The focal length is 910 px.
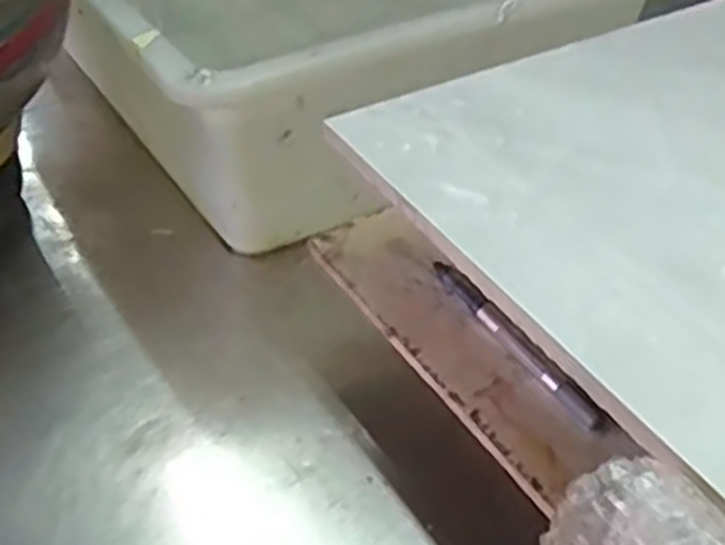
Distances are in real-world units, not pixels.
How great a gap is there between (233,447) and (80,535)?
0.280 ft

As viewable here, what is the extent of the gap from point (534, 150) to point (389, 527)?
7.40 inches

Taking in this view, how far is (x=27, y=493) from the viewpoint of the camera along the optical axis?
0.426 m

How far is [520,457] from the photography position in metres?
0.381

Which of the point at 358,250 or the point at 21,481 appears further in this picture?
the point at 358,250

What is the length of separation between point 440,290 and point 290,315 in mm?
121

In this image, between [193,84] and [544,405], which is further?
[193,84]

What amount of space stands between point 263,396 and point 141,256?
17.8 cm

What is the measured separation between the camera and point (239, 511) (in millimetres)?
421

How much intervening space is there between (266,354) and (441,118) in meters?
0.174

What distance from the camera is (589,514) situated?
27.6 centimetres

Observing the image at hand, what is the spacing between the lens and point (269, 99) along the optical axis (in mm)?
507

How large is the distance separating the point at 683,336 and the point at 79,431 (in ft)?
0.964

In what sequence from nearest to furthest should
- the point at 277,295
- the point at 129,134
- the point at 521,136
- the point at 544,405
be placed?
the point at 544,405
the point at 521,136
the point at 277,295
the point at 129,134

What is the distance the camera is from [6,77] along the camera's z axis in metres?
0.483

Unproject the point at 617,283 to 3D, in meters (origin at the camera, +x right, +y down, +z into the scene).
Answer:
(0.099, 0.004, 0.360)

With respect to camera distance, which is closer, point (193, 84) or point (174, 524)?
point (174, 524)

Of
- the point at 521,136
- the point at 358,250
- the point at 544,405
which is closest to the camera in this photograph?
the point at 544,405

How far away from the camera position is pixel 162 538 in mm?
408

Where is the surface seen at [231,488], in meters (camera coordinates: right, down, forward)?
(-0.063, 0.103, 0.432)

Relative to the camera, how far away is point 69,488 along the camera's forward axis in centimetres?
43.0

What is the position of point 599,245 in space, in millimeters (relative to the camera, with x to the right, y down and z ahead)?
(97, -11, 380)

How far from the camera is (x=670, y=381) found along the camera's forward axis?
31.9 cm
